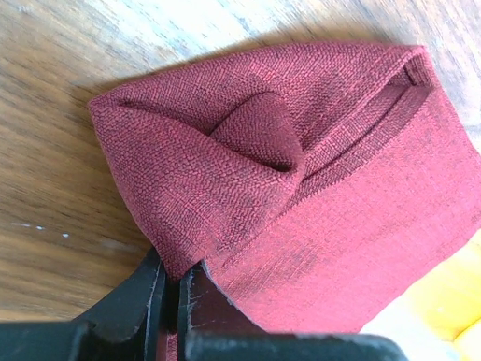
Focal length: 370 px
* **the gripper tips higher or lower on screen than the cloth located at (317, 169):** Lower
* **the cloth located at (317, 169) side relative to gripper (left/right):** Right
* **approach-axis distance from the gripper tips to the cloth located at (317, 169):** 2.8 cm
